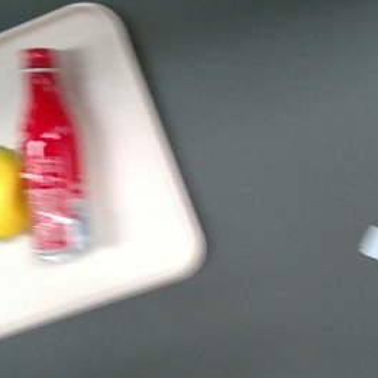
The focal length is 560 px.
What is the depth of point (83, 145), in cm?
52.5
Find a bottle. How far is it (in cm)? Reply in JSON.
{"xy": [51, 167], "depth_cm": 48.9}
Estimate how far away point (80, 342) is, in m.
0.560
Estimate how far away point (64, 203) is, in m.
0.498
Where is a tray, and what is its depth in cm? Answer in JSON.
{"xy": [158, 228], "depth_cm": 53.3}
